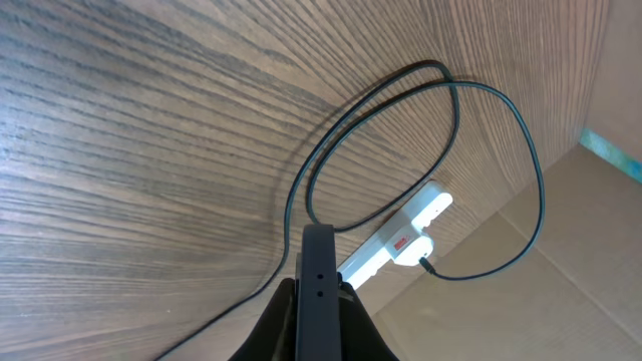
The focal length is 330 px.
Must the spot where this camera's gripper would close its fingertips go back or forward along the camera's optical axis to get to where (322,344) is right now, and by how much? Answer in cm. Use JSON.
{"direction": "back", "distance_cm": 2.7}

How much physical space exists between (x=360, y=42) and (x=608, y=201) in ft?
2.23

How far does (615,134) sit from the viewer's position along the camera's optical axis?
552 mm

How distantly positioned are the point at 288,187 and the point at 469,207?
1.438 ft

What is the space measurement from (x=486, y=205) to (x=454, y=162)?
27.4 centimetres

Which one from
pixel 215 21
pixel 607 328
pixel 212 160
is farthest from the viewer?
pixel 607 328

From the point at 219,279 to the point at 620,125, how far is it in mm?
643

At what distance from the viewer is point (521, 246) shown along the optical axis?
0.68 m

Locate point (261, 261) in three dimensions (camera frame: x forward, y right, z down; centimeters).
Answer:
(34.0, -6.3, 8.4)

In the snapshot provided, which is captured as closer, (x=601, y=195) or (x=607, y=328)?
(x=607, y=328)

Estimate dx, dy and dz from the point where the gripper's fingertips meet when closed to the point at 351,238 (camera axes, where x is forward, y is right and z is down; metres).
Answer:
(0.321, 0.039, 0.039)

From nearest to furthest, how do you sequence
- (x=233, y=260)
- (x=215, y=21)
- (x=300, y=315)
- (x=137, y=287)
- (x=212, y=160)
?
(x=300, y=315) < (x=215, y=21) < (x=212, y=160) < (x=137, y=287) < (x=233, y=260)

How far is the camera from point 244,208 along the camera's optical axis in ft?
0.88

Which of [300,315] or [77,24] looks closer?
[300,315]

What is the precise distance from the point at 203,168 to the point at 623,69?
1.711 feet

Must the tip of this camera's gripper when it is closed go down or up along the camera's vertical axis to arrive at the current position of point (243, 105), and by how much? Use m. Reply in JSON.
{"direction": "up", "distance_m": 0.080}

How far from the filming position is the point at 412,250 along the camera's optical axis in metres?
0.41

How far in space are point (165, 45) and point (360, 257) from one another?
1.191 ft

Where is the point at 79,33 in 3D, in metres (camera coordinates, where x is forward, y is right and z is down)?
(0.133, -0.100, -0.061)

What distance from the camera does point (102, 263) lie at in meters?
0.23

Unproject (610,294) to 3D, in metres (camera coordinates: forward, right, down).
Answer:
(0.588, 0.526, 0.206)

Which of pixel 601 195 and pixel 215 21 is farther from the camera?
pixel 601 195

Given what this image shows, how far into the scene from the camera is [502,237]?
0.71m

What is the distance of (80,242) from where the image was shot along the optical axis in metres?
0.21

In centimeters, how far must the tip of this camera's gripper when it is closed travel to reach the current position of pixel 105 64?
13.9

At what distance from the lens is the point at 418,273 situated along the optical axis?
756 mm

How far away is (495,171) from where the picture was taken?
0.53m
